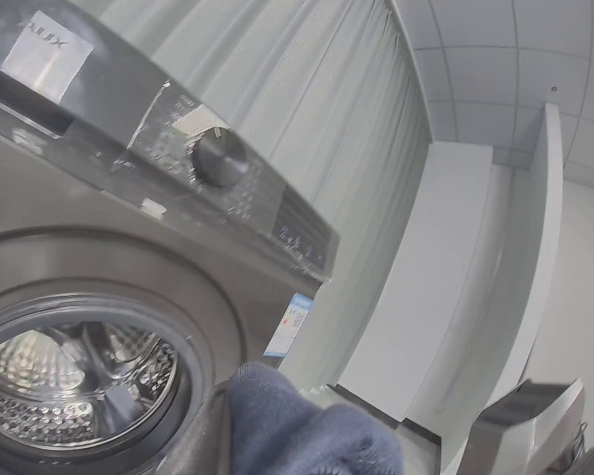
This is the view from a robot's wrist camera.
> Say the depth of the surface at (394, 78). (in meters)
Roughly 1.809 m from the viewpoint.
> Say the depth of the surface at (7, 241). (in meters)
Roughly 0.120 m from the viewpoint.
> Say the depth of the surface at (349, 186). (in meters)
Roughly 1.569 m from the viewpoint.
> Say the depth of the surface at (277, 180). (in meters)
Roughly 0.326 m from the viewpoint.
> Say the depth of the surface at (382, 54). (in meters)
Roughly 1.601 m from the viewpoint.
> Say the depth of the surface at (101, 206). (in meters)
Roughly 0.170 m from the viewpoint.
